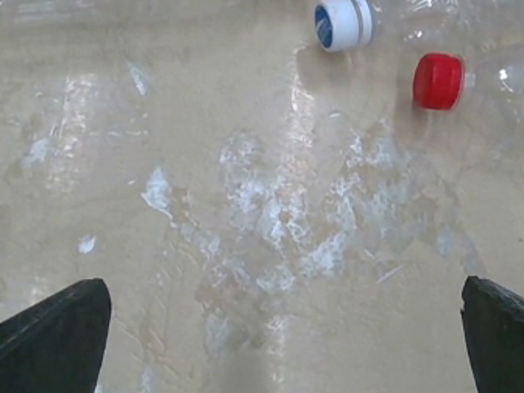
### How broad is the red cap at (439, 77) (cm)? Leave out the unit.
2.8

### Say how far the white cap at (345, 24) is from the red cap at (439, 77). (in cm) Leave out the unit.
6.0

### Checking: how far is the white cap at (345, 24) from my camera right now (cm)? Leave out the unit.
33.9

